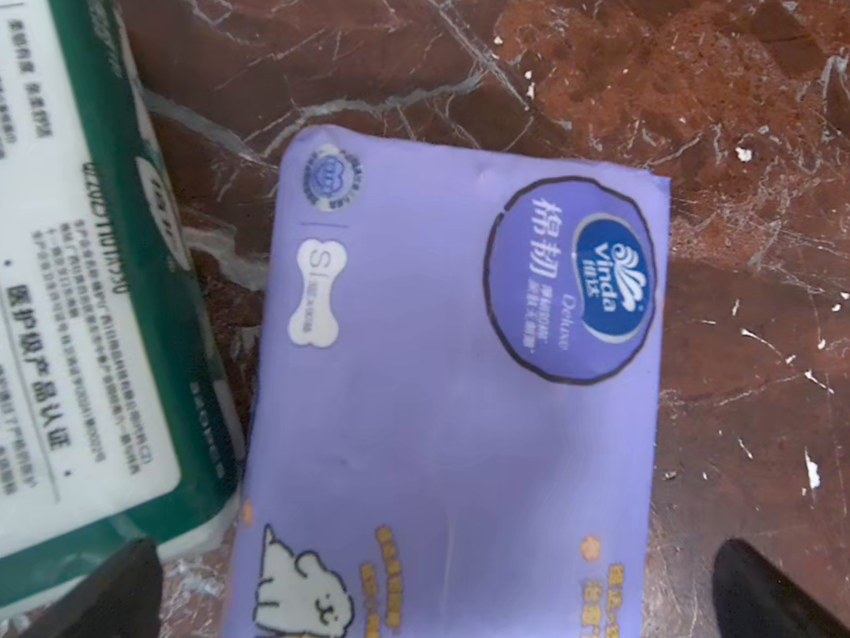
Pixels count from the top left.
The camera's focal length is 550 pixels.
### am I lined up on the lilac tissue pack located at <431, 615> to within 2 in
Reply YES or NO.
YES

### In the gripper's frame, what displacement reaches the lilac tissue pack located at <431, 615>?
left 0.1 in; down 1.1 in; forward 0.4 in

